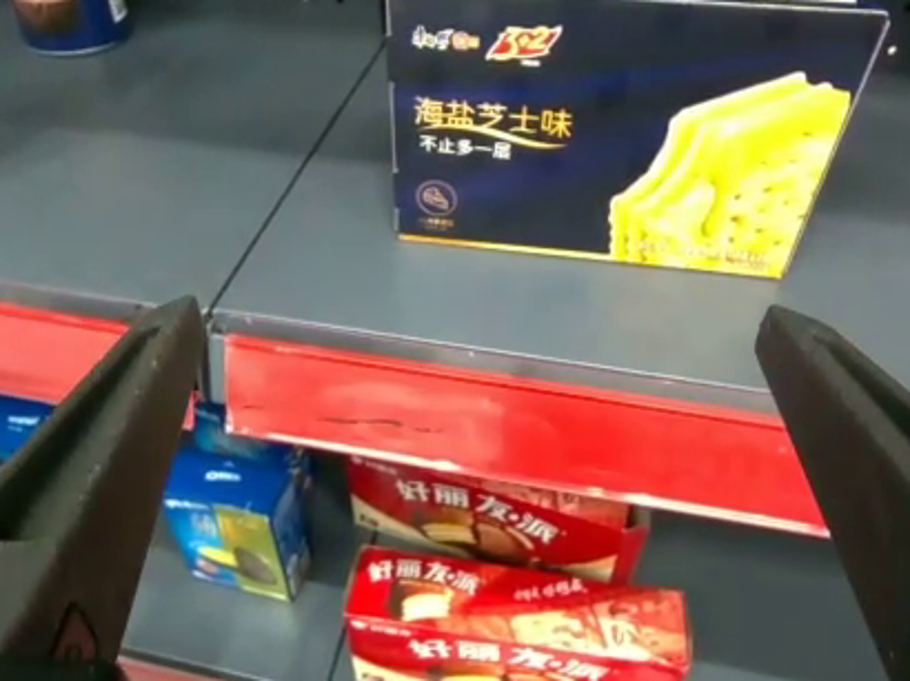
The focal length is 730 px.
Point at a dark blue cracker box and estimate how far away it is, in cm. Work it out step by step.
Pixel: (633, 147)
Edge pixels: (391, 113), (853, 113)
Size in the image = 853 − 391 = 462 px
Actual size ≈ 17.2 cm
Distance from the camera = focal length × actual size ÷ size in the image = 730 × 17.2 ÷ 462 = 27.2 cm
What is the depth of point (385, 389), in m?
0.277
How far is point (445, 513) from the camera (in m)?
0.630
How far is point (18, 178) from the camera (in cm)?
35.4
